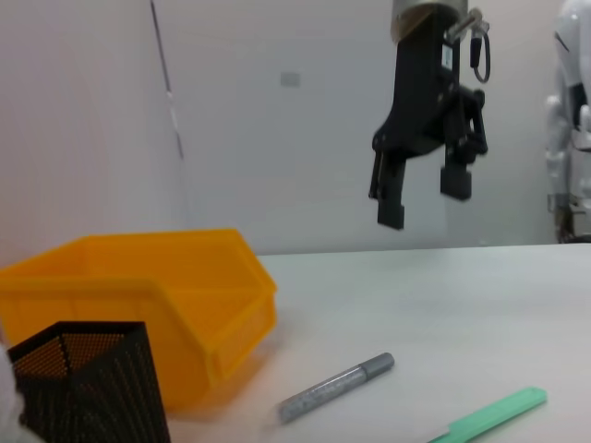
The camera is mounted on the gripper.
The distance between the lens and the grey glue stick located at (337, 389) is 438 millimetres.
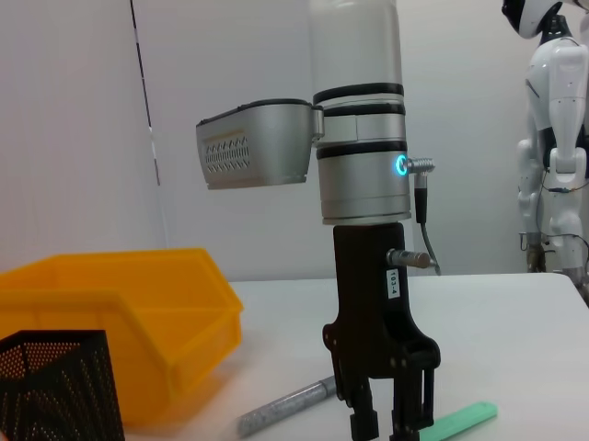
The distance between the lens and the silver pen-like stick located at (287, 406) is 439 millimetres.
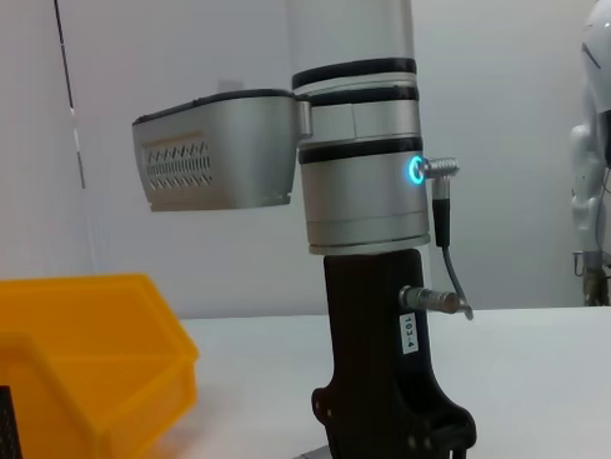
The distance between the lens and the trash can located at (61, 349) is 553 millimetres.
